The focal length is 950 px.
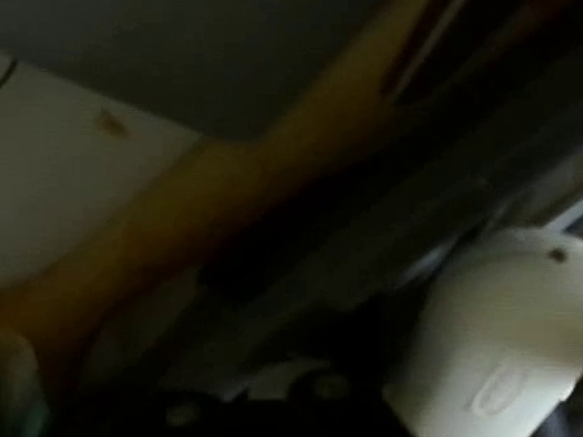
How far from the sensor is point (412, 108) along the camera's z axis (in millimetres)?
151

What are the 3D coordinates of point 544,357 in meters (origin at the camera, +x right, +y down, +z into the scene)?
(0.038, 0.021, 0.140)

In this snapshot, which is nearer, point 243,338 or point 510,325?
point 510,325

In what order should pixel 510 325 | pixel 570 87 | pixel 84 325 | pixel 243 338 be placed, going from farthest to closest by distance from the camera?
pixel 84 325, pixel 243 338, pixel 510 325, pixel 570 87

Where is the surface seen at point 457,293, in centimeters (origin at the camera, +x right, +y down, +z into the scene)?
(2.4, 1.1, 13.7)

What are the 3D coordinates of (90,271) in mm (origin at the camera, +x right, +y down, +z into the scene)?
(-43, 12, 209)

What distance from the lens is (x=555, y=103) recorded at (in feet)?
0.36

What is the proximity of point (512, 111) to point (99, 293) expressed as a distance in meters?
0.12

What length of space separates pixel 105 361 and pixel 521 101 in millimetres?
133

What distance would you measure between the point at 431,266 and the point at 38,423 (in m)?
0.13

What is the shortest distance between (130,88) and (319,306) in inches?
1.76

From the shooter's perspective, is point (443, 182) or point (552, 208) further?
point (552, 208)

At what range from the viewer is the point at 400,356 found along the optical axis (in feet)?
0.50

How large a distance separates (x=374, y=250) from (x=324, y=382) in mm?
20

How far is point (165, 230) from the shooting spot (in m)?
0.19

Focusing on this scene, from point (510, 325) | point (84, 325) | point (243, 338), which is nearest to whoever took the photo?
point (510, 325)

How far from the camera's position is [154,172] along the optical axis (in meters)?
0.19

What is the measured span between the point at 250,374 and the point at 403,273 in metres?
0.04

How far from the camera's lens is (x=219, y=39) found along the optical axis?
0.462 feet

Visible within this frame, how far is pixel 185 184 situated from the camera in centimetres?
18.3

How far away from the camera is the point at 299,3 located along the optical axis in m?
0.14

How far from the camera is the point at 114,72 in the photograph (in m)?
0.15

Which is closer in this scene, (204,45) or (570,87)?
(570,87)
